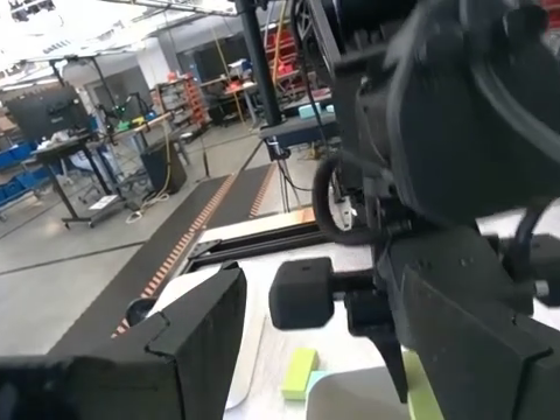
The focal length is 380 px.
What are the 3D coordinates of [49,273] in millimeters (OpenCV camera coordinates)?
(-2044, 565, 3389)

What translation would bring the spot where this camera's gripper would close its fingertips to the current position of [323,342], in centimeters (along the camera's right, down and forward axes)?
(4.4, 15.2, 37.8)

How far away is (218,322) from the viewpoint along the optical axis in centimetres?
7.9

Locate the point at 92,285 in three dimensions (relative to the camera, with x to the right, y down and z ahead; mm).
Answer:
(-1421, 572, 2897)

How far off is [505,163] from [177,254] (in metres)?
2.933

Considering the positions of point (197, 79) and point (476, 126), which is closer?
point (476, 126)

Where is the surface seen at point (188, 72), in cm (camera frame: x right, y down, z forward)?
(-131.1, -196.9, 547.1)

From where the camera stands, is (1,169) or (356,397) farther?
(1,169)

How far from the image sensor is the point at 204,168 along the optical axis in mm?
4829

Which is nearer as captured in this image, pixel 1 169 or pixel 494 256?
pixel 494 256

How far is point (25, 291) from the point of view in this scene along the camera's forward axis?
3212 mm

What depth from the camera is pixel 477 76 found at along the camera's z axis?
11.3 cm

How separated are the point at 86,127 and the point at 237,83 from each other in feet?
7.605

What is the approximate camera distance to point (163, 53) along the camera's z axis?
5338 millimetres

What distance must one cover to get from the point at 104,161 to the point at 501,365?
4943 mm

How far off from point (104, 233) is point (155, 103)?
7.438ft

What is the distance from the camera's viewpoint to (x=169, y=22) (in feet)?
17.209

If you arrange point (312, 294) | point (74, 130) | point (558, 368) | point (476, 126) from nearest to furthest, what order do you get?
point (558, 368) < point (476, 126) < point (312, 294) < point (74, 130)

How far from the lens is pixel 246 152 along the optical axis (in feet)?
16.522

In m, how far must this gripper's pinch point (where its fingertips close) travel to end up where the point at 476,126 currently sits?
0.067

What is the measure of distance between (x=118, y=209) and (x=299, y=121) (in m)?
3.933

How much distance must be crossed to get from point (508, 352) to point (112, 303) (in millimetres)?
2795

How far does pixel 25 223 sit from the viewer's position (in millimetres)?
5226

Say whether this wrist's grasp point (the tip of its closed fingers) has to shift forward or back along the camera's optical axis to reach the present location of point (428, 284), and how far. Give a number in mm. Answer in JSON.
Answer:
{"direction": "back", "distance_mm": 21}

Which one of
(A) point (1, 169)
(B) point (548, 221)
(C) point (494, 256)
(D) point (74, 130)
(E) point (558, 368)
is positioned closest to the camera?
(E) point (558, 368)

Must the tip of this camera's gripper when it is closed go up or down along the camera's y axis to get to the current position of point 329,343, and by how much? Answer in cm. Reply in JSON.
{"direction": "down", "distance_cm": 15.1}

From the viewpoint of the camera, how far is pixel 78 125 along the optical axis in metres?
4.193
